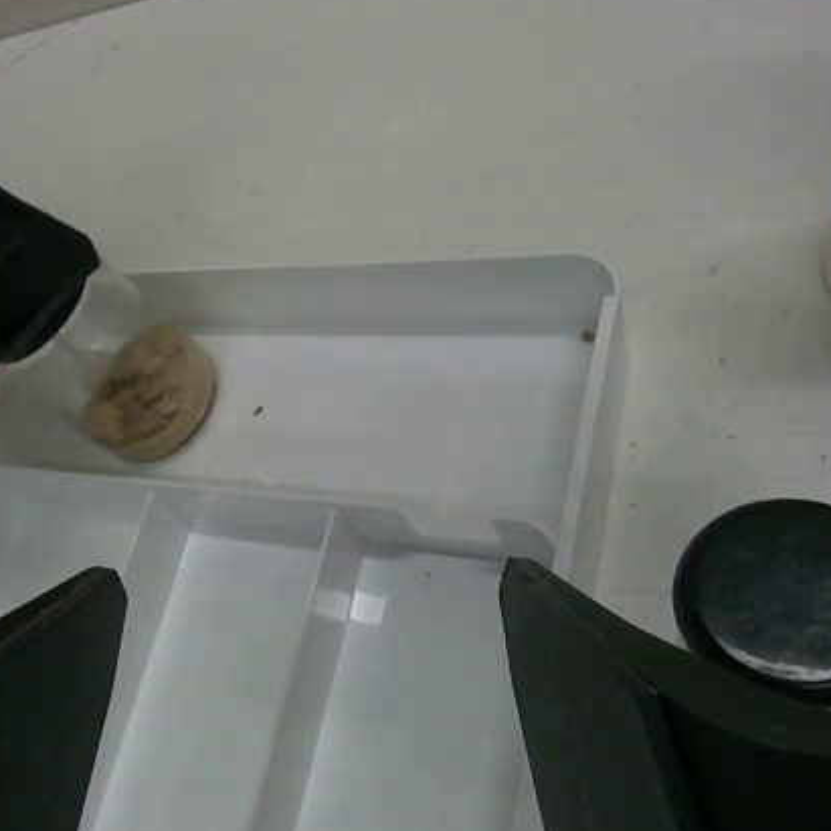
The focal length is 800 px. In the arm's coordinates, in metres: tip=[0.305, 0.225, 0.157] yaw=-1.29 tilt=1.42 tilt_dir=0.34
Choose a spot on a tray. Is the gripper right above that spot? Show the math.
Tray: at (597, 391)
Spot straight below the gripper: (485, 730)
Gap right in the picture ~ 0.056 m
Gap up in the picture ~ 0.089 m
Picture right, in the arm's axes = (cos(yaw), sin(yaw)) = (cos(-1.29), sin(-1.29)) = (0.277, -0.961)
Picture up, in the arm's axes = (-sin(yaw), cos(yaw)) = (0.961, 0.277)
Move = gap right * picture right + gap up * picture up = 0.056 * (0.277, -0.961) + 0.089 * (0.961, 0.277) = (0.101, -0.029) m
New position = tip + move = (0.305, 0.225) + (0.101, -0.029) = (0.406, 0.196) m
Length of the move = sqrt(0.101**2 + (-0.029)**2) = 0.105 m
Lined up (within 0.02 m)? 0.105 >= 0.02, so no
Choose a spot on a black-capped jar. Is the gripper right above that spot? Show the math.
Black-capped jar: at (795, 599)
Spot straight below the gripper: (485, 730)
Gap right in the picture ~ 0.083 m
Gap up in the picture ~ -0.006 m (measured parallel to the ground, though from here the point appears above the landing spot)
Picture right, in the arm's axes = (cos(yaw), sin(yaw)) = (cos(-1.29), sin(-1.29)) = (0.277, -0.961)
Picture up, in the arm's axes = (-sin(yaw), cos(yaw)) = (0.961, 0.277)
Move = gap right * picture right + gap up * picture up = 0.083 * (0.277, -0.961) + (-0.006) * (0.961, 0.277) = (0.017, -0.081) m
New position = tip + move = (0.305, 0.225) + (0.017, -0.081) = (0.322, 0.144) m
Length of the move = sqrt(0.017**2 + (-0.081)**2) = 0.083 m
Lined up (within 0.02 m)? 0.083 >= 0.02, so no
